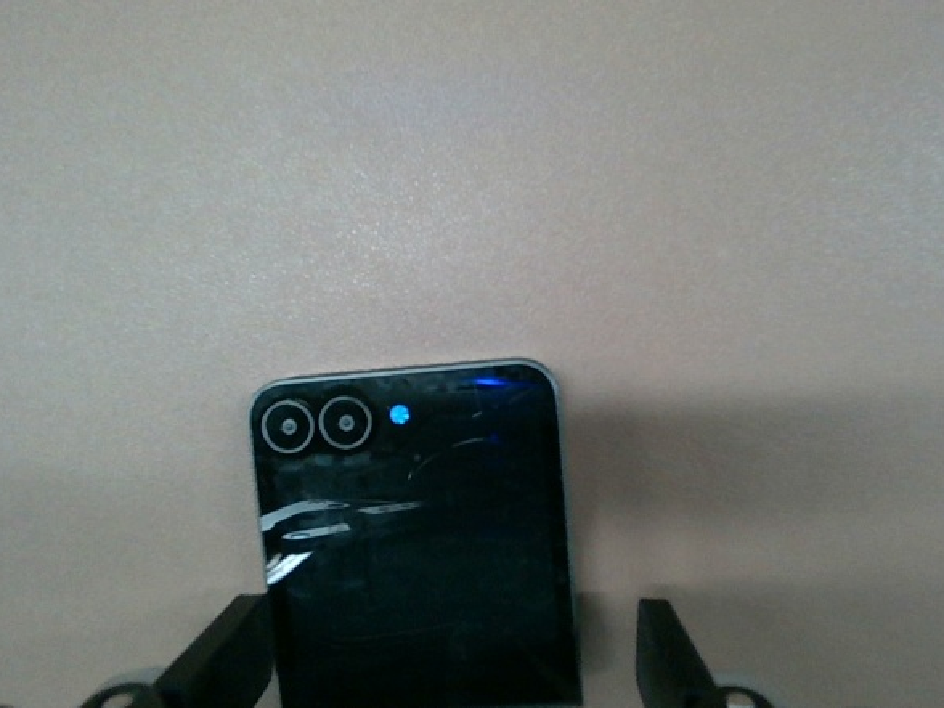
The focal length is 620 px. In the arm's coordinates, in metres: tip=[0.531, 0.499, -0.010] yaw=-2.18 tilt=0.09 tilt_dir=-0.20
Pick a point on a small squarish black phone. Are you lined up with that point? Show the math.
Small squarish black phone: at (413, 538)
Where the gripper would land: (460, 613)
Error right in the image ≈ -0.009 m
Error up in the image ≈ 0.025 m
Image right, in the arm's axes = (cos(yaw), sin(yaw)) = (cos(-2.18), sin(-2.18)) = (-0.572, -0.820)
Image up, in the arm's axes = (-sin(yaw), cos(yaw)) = (0.820, -0.572)
Move = error right × image right + error up × image up = -0.009 × (-0.572, -0.820) + 0.025 × (0.820, -0.572) = (0.026, -0.007) m
Goal = tip + move = (0.531, 0.499) + (0.026, -0.007) = (0.557, 0.492) m
Length of the move = √(0.026² + (-0.007)²) = 0.027 m
Lined up (within 0.02 m)? 0.027 ≥ 0.02, so no
